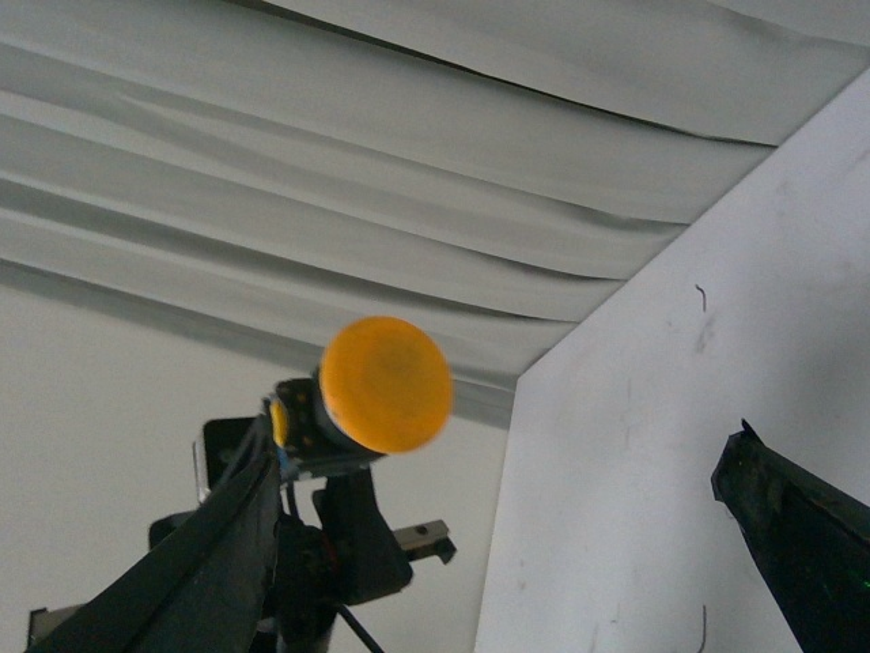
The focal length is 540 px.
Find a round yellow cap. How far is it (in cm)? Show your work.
Location: (385, 373)
Opposite edges: (386, 317), (386, 452)
Apparent size = 452 - 317 = 135 px
Real size ≈ 3.8 cm
Distance = focal length · real size / apparent size = 540 · 3.8 / 135 = 15.2 cm
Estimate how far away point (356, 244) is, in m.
0.602
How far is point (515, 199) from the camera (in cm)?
50.3
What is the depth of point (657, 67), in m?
0.356
